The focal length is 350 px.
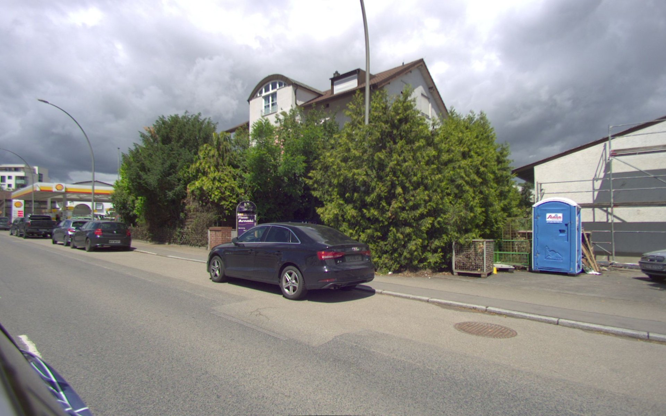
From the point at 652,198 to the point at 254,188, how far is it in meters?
16.0

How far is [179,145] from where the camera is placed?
18372mm

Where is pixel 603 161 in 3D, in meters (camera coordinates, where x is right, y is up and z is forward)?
(11.47, 1.84, 14.43)

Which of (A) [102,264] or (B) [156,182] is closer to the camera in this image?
(A) [102,264]

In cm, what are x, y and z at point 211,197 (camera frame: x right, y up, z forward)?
(-537, 42, 1600)

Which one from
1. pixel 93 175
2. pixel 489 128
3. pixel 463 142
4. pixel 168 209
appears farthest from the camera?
pixel 93 175

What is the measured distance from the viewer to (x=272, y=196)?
54.7 ft

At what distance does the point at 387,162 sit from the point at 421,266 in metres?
2.88

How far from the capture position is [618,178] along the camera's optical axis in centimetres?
1368

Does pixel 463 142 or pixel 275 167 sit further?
pixel 275 167

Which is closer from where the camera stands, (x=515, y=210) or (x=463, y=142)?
(x=463, y=142)

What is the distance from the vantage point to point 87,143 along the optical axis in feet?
89.9

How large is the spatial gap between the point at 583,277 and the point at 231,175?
14319mm

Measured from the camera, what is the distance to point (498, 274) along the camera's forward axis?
388 inches

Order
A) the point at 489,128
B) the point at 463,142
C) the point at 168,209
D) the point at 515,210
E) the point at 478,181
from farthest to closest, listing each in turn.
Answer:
the point at 168,209 → the point at 489,128 → the point at 515,210 → the point at 463,142 → the point at 478,181

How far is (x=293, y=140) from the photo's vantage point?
15964mm

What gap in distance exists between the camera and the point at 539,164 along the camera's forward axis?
16.0 meters

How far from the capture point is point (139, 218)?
21.5 metres

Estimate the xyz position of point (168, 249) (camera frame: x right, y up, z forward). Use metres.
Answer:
(-7.84, -2.03, 17.06)

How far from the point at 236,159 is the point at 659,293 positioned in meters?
15.7

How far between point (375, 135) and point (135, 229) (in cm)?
2070

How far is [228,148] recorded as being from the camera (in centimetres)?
1694

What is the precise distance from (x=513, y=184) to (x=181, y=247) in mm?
15496
